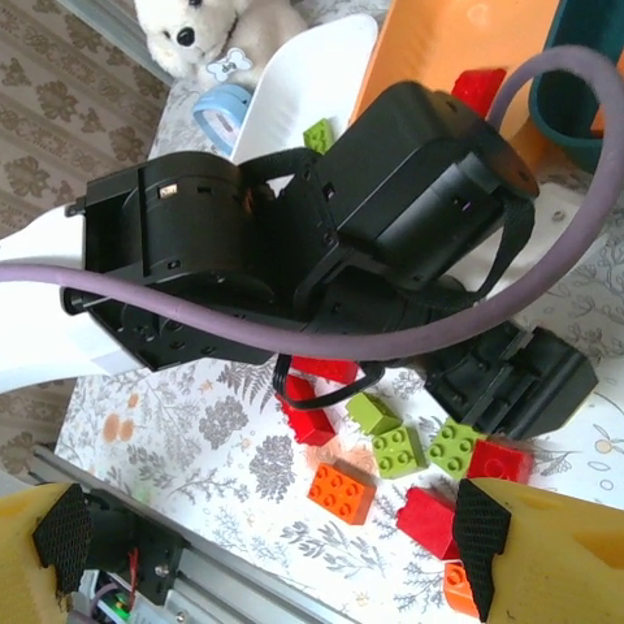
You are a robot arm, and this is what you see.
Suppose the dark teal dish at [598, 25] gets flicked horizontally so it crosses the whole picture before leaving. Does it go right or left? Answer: Left
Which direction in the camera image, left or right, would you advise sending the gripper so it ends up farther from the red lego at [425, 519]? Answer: Left
